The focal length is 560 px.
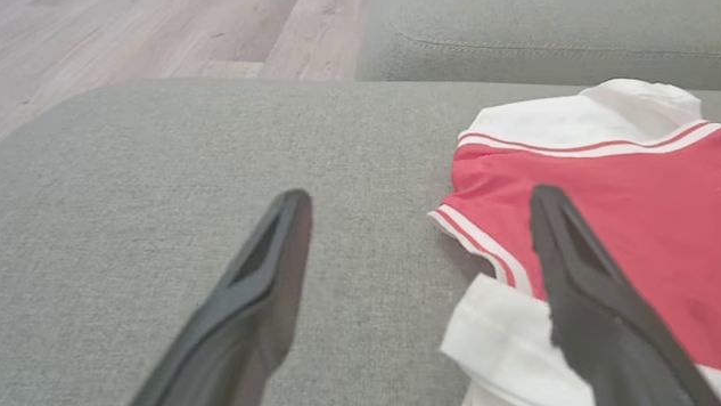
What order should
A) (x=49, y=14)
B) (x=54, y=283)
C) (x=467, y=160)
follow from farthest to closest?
1. (x=49, y=14)
2. (x=467, y=160)
3. (x=54, y=283)

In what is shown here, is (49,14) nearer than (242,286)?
No

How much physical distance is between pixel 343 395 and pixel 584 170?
168 millimetres

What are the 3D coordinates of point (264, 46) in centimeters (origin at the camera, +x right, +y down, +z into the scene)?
(-23.0, -38.0, 134.7)

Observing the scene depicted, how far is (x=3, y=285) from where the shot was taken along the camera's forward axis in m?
0.27

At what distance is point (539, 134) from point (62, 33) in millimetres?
1443

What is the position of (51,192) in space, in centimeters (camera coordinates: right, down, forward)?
(-16.9, -0.7, 32.1)

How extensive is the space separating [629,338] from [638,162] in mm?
246

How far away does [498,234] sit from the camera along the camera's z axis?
0.24 m

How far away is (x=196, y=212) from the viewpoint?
0.29 meters

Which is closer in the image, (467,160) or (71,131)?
(467,160)

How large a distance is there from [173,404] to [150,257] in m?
0.22

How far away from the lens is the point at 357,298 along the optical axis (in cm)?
24.2

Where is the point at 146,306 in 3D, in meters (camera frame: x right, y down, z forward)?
(-0.090, 0.043, 0.248)

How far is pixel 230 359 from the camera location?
0.07 metres

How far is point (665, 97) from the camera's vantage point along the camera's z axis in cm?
31.1

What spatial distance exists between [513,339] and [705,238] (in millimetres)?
127

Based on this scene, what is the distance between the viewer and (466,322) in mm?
185

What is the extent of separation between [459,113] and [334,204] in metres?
0.13

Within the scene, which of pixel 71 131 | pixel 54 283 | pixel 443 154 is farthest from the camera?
pixel 71 131

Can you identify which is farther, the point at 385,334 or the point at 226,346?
the point at 385,334

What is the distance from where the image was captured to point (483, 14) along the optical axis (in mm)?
577

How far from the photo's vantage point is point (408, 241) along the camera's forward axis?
0.872 feet
